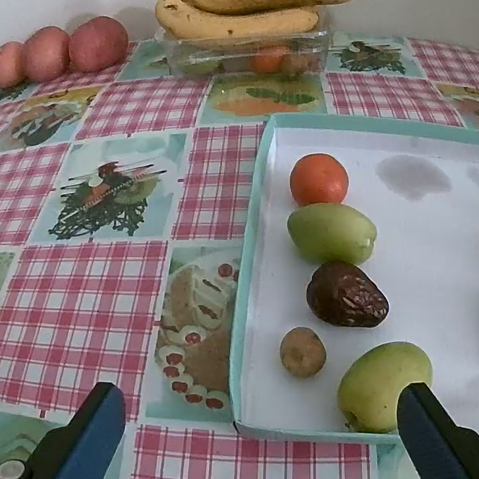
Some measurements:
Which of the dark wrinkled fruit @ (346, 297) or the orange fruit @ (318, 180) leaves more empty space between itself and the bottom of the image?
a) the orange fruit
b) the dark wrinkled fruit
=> a
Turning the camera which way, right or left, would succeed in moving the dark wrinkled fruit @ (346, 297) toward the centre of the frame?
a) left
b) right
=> b
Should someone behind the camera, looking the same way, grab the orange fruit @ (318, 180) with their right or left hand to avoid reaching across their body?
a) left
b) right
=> b
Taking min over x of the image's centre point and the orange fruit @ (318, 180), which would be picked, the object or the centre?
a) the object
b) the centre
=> b
